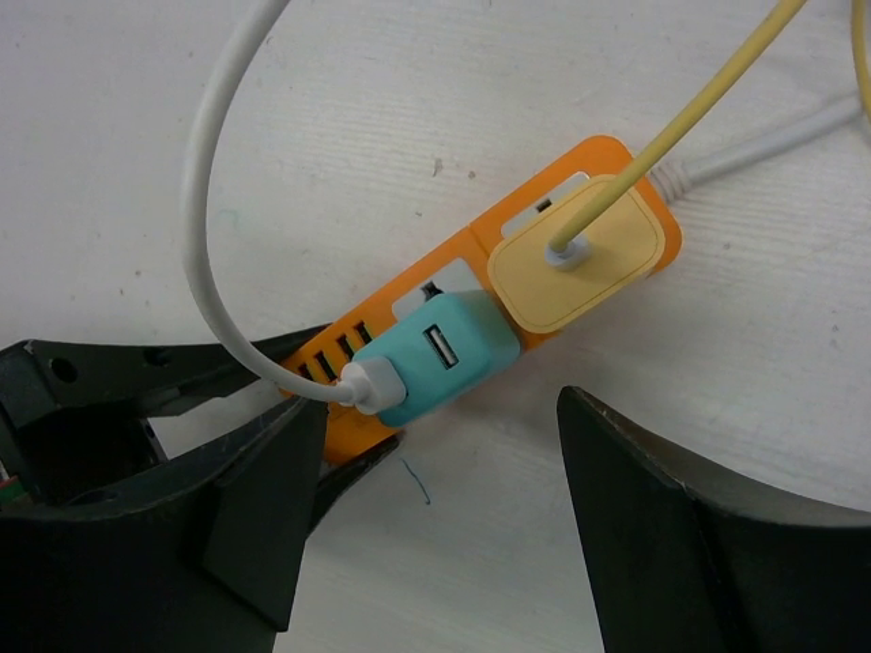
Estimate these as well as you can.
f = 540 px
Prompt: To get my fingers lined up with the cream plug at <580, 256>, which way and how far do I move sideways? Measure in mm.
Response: Right: 35 mm

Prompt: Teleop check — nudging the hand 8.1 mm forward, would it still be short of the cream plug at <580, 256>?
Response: Yes

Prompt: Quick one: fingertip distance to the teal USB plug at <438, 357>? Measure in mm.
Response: 13 mm

